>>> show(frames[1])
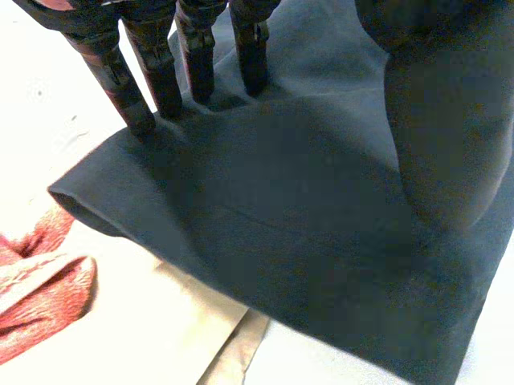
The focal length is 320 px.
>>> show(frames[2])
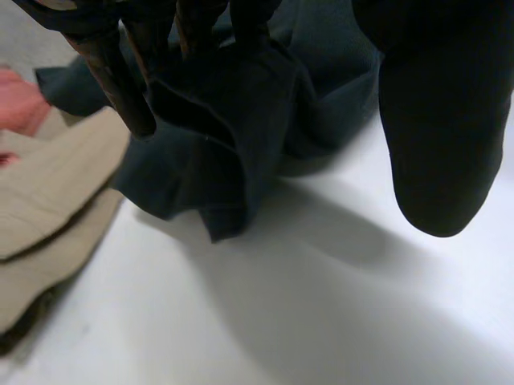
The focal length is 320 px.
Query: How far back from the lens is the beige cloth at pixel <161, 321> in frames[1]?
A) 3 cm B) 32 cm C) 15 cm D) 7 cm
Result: C
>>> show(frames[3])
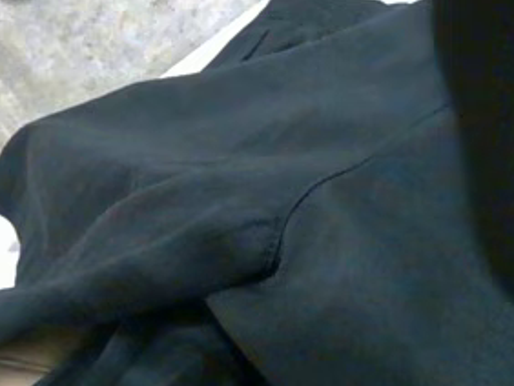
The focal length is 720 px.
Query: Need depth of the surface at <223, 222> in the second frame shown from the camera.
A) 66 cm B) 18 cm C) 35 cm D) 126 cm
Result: B
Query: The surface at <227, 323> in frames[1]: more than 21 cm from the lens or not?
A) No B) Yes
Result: A
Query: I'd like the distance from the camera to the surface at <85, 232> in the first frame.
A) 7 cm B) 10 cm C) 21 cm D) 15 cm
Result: C
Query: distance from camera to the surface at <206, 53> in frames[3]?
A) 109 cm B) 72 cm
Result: B
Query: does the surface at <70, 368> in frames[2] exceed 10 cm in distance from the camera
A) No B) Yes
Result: B
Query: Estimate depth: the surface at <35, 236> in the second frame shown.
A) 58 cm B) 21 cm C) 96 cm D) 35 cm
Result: B
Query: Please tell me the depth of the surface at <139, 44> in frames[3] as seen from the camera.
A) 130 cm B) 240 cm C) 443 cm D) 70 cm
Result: D
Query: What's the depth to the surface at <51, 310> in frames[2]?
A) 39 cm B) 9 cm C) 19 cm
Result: C
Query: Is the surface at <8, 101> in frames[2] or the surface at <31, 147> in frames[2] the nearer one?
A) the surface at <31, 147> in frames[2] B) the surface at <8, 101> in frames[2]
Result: A
